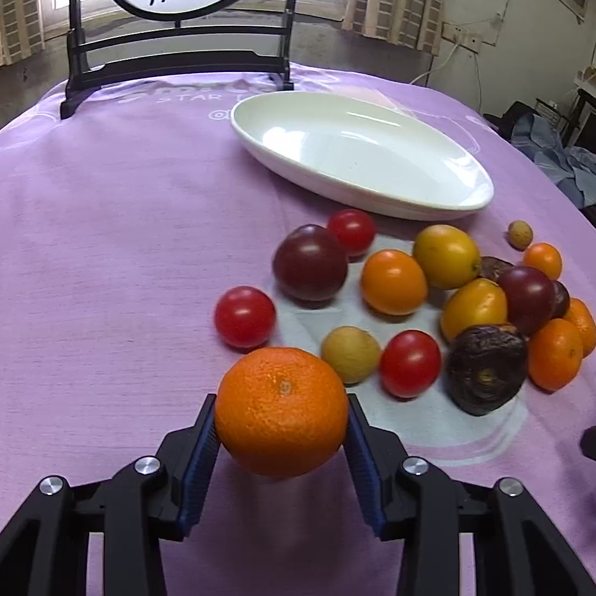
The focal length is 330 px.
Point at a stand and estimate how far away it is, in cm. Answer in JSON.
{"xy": [177, 58], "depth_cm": 38.2}
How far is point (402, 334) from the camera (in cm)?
14.1
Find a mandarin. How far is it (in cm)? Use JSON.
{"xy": [282, 411], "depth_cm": 9.2}
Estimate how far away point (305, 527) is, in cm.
10.9
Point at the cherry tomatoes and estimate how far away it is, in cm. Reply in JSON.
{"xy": [244, 316], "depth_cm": 14.0}
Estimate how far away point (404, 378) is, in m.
0.13
